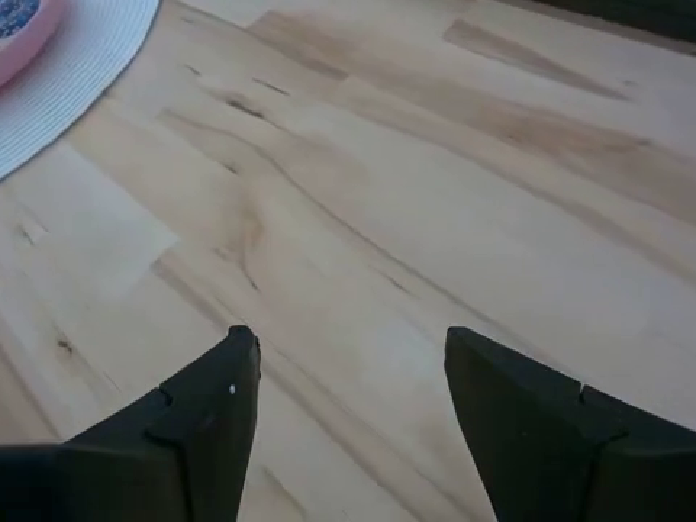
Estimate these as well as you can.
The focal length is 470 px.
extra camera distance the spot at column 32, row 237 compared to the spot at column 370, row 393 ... 2.6 inches
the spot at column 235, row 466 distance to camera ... 3.3 inches
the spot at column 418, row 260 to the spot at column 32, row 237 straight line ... 8.1 inches
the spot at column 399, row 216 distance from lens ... 8.4 inches
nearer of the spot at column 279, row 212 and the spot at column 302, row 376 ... The spot at column 302, row 376
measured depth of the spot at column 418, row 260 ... 7.9 inches
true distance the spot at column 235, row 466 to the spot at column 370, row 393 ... 3.9 inches
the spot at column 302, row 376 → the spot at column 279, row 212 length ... 3.2 inches
